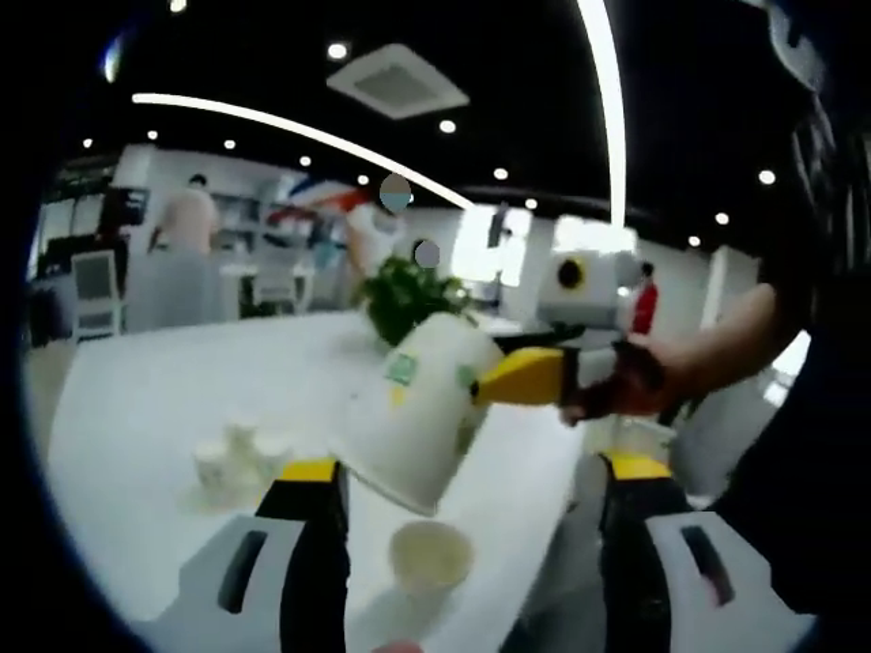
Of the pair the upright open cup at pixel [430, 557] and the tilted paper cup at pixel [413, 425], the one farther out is the upright open cup.
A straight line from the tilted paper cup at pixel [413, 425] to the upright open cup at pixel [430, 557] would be 7.0 in long.
